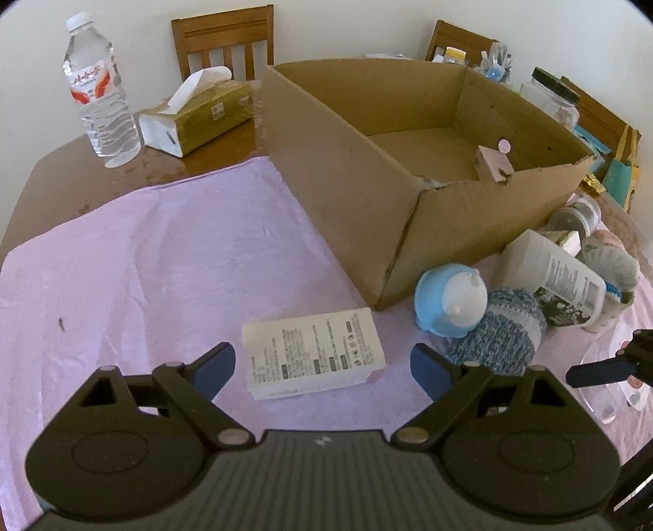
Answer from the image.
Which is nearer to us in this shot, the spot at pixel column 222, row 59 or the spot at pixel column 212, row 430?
spot at pixel column 212, row 430

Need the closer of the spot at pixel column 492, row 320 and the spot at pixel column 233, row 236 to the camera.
spot at pixel column 492, row 320

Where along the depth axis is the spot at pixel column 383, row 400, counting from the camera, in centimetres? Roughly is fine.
17

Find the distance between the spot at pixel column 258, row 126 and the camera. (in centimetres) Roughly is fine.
37

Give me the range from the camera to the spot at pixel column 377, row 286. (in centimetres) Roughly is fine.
18

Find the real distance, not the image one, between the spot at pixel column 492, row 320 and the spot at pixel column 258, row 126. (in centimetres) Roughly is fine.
36

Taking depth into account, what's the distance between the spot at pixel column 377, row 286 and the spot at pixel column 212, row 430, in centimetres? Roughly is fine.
14

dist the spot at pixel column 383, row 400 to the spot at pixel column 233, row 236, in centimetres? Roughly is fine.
17

